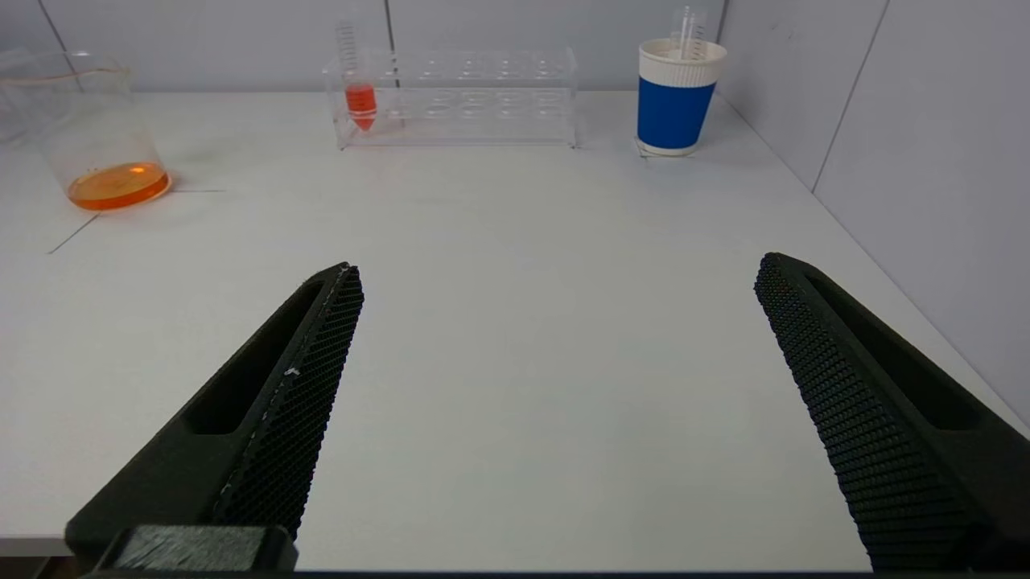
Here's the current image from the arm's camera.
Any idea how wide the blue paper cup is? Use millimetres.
64

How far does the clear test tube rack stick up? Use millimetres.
35

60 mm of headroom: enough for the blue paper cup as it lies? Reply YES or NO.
NO

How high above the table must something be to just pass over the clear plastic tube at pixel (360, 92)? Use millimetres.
97

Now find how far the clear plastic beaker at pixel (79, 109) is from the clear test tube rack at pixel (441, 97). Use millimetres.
294

